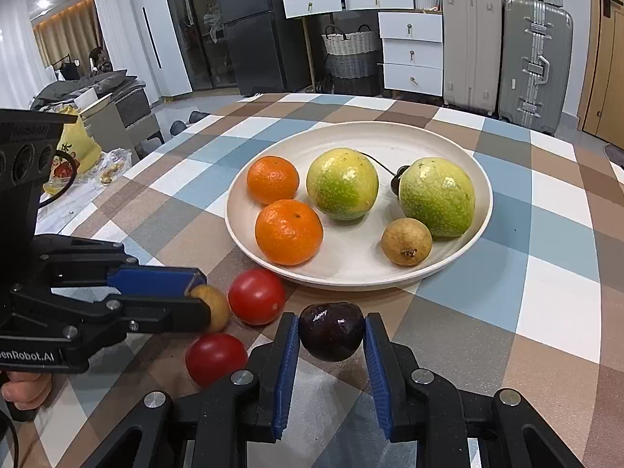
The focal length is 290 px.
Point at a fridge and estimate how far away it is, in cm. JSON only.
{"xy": [259, 7], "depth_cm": 140.2}
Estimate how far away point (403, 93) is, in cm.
152.6
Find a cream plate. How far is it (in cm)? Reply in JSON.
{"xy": [469, 160], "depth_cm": 21.1}
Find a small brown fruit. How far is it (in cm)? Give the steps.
Pixel: (406, 242)
Edges: (388, 224), (424, 260)
Apparent span = sqrt((424 - 388)^2 + (260 - 224)^2) = 51 px
Real span ≈ 2.9 cm
Depth = focal length * real span / apparent span = 290 * 2.9 / 51 = 16.5 cm
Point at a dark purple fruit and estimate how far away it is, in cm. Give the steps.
Pixel: (332, 331)
Edges: (331, 302), (331, 362)
Apparent span = 362 - 302 = 60 px
Real span ≈ 2.5 cm
Depth = focal length * real span / apparent span = 290 * 2.5 / 60 = 12.1 cm
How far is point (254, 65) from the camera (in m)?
1.800
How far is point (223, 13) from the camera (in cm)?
154.5
